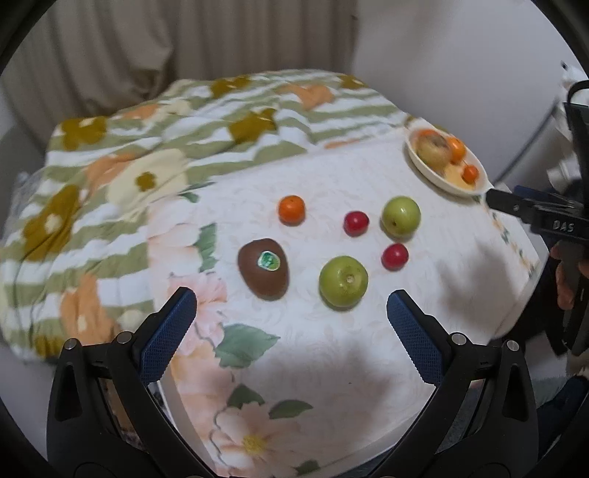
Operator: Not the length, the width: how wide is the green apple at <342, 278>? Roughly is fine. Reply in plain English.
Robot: 5 cm or so.
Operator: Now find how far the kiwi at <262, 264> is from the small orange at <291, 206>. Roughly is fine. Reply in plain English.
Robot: Best guess: 9 cm.
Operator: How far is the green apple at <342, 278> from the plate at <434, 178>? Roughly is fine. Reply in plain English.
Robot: Looks like 26 cm.
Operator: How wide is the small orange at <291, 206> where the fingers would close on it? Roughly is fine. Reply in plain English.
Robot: Just about 3 cm.
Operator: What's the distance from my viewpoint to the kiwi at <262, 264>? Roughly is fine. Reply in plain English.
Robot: About 22 cm.
